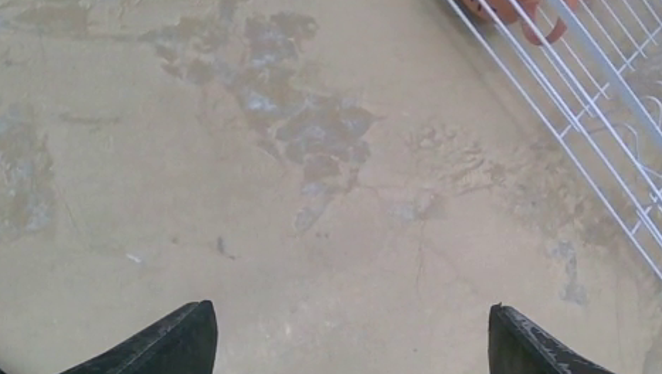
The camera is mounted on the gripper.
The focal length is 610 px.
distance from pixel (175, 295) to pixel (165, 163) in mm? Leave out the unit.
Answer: 85
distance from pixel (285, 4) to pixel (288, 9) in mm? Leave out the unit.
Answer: 4
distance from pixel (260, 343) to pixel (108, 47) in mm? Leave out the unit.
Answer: 215
